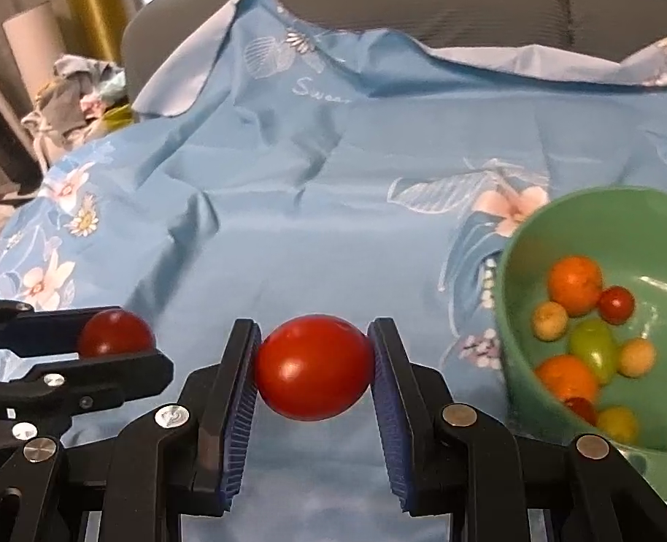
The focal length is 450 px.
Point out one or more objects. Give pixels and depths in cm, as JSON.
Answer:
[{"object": "brighter red tomato", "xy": [314, 367], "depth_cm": 10.3}]

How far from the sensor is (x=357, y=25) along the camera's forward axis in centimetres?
57.1

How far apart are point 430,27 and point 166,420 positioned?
0.630 metres

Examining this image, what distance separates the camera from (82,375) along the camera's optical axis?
0.418ft

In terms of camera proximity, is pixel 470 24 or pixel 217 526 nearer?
pixel 217 526

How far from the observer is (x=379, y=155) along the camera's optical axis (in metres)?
0.478

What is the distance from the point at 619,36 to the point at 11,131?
1.611 meters

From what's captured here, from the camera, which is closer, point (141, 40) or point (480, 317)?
point (480, 317)

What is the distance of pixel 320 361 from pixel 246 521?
0.169 meters

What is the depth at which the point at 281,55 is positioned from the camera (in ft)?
2.026

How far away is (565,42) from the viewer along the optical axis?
1.734ft

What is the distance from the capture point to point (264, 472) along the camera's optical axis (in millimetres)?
244

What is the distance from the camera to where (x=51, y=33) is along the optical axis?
0.936 m

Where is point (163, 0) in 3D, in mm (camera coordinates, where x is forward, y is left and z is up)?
(676, 313, 492)

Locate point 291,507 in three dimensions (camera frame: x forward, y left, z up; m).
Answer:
(0.220, 0.021, -0.129)

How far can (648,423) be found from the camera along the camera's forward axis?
218mm

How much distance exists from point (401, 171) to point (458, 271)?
15.7cm
